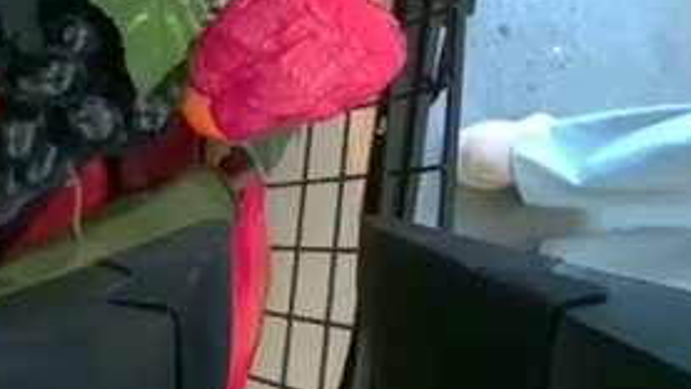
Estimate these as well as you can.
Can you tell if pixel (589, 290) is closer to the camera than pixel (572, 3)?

Yes.

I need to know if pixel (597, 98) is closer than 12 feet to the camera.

Yes.

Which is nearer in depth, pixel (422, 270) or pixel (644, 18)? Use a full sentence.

The nearer to the camera, of pixel (422, 270) and pixel (644, 18), is pixel (422, 270).

